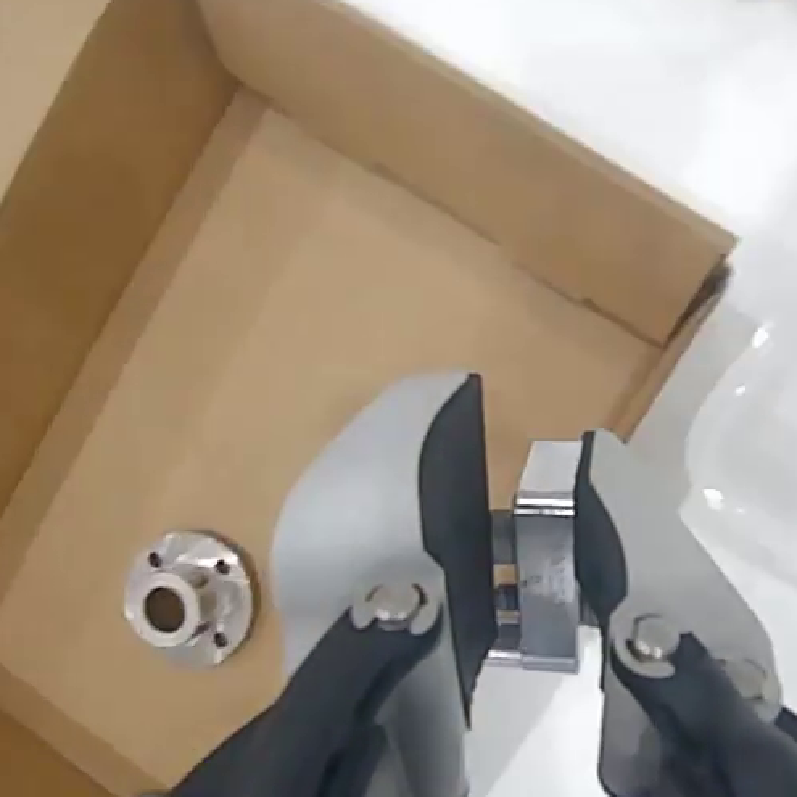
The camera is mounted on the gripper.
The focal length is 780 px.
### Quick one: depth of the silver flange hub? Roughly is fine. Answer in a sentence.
I'd say 0.30 meters.

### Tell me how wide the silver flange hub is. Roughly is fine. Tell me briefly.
The silver flange hub: about 0.05 meters.

